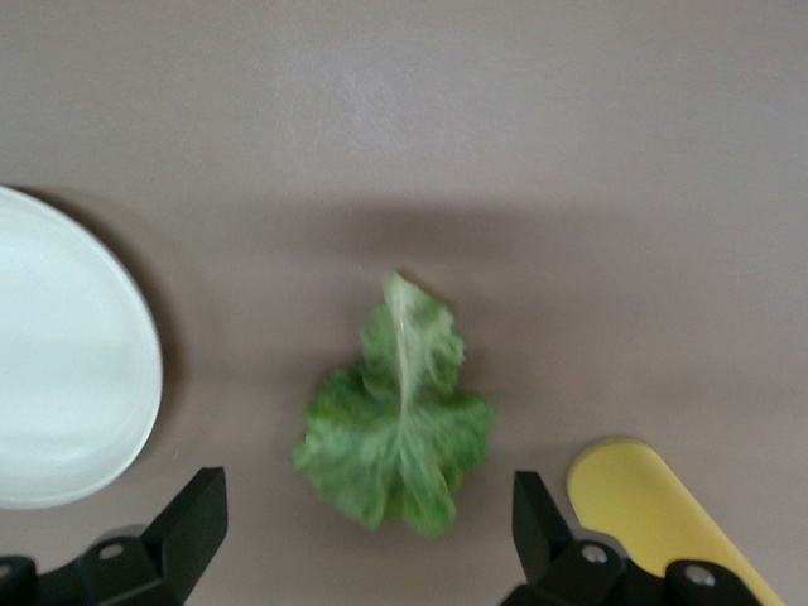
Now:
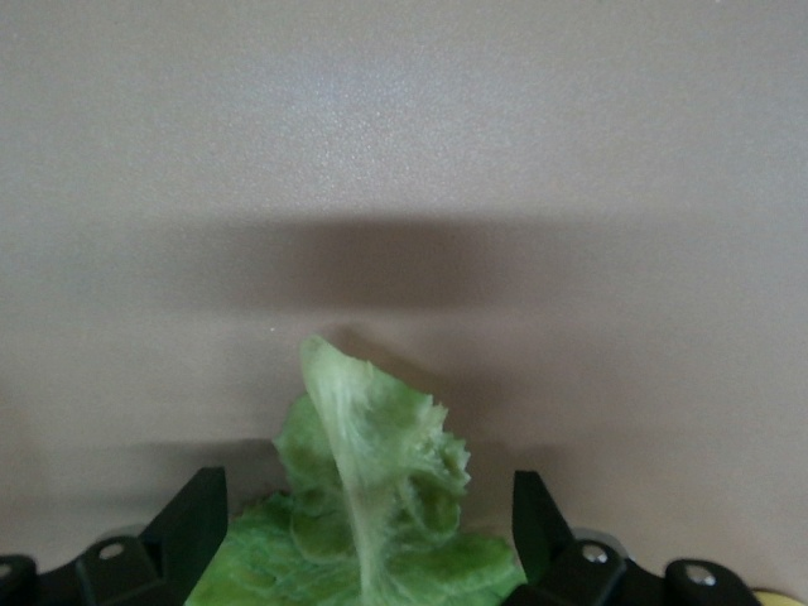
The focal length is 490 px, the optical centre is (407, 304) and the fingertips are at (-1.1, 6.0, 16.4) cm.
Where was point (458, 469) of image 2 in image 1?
[457, 350]
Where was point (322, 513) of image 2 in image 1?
[380, 372]
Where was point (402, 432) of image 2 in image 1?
[430, 325]
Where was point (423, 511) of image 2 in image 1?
[437, 371]
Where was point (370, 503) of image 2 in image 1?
[410, 362]
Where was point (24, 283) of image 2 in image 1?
[224, 231]
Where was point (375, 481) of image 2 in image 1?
[414, 350]
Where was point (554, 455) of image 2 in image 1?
[513, 349]
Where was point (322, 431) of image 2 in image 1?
[388, 321]
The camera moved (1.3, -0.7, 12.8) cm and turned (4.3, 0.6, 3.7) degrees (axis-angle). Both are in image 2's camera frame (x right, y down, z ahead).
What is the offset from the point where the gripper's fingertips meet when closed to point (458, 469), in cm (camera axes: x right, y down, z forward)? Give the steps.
In image 1: (457, 350)
Lens distortion: small
With the camera's turn undone = (457, 350) rotated by (-4.3, -0.6, -3.7) degrees = (456, 384)
Shift in y = 384 − 469 = -85 px
Pixels from centre = 384 − 304 = 80 px
Depth = (focal length × move down − pixels from centre × move ahead) ÷ shift = (490 × (-0.7) − 80 × 12.8) ÷ (-85) = (-343 − 1024) ÷ (-85) = -1367 ÷ (-85) = 16.1 cm
Right of the camera = (x − centre x) × depth ÷ focal length = (458 − 407) × 16.1 ÷ 490 = 1.7 cm
Down from the camera = (y − centre y) × depth ÷ focal length = (469 − 304) × 16.1 ÷ 490 = 5.4 cm
Offset = (right, down, depth) − fingertips = (1.7, 5.4, 16.1) − (-1.1, 6.0, 16.4) = (2.8, -0.6, -0.3) cm
Between the fingers? maybe
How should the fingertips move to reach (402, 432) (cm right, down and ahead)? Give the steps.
In image 1: (430, 325)
Lens distortion: small
With the camera's turn undone = (430, 325) rotated by (-4.3, -0.6, -3.7) degrees = (427, 361)
Shift in y = 361 − 432 = -71 px
Pixels from centre = 361 − 304 = 57 px
Depth = (focal length × move down − pixels from centre × move ahead) ÷ shift = (490 × (-0.7) − 57 × 12.8) ÷ (-71) = (-343 − 729.6) ÷ (-71) = -1072.6 ÷ (-71) = 15.1 cm
Right of the camera = (x − centre x) × depth ÷ focal length = (402 − 407) × 15.1 ÷ 490 = -0.2 cm
Down from the camera = (y − centre y) × depth ÷ focal length = (432 − 304) × 15.1 ÷ 490 = 3.9 cm
Offset = (right, down, depth) − fingertips = (-0.2, 3.9, 15.1) − (-1.1, 6.0, 16.4) = (0.9, -2.1, -1.3) cm
Between the fingers? no
